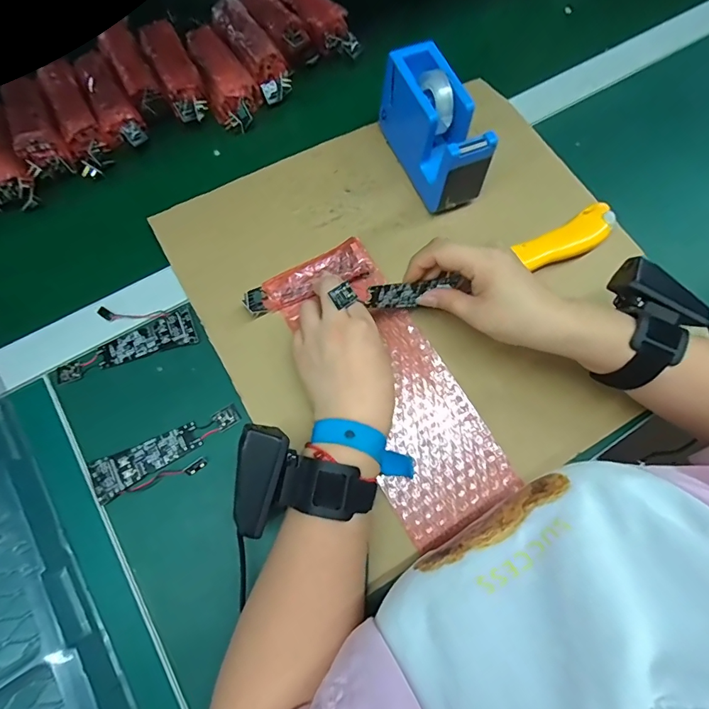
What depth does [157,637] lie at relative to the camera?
0.302 m

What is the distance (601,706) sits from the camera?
148 mm

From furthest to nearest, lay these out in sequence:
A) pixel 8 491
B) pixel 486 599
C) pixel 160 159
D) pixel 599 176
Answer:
1. pixel 599 176
2. pixel 160 159
3. pixel 8 491
4. pixel 486 599

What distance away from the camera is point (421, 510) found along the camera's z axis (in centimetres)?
33.0

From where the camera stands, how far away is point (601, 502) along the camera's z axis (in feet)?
0.693

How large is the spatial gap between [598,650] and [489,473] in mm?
180

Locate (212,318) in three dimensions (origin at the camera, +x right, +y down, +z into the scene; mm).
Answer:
(-124, -32, 377)

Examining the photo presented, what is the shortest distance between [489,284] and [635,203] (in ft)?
2.154

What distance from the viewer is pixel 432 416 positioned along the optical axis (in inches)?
13.93

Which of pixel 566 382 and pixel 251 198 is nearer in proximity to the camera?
pixel 566 382

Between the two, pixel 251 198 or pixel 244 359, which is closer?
pixel 244 359

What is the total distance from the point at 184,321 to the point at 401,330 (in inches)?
7.41

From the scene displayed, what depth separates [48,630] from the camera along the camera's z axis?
0.917ft

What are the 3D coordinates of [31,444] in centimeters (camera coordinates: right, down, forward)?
(-25.9, 7.2, 34.4)

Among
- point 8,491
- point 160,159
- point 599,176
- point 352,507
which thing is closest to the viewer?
point 352,507

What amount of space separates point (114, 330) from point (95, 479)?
12.8cm

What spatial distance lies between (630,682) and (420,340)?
0.259 m

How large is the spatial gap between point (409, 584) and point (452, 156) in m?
0.311

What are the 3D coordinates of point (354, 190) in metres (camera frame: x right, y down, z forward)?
(0.000, -0.162, 0.426)

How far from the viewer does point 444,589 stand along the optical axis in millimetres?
210

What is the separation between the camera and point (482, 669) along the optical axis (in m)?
0.172

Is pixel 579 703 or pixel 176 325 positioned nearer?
pixel 579 703

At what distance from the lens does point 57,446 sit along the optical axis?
35.7cm
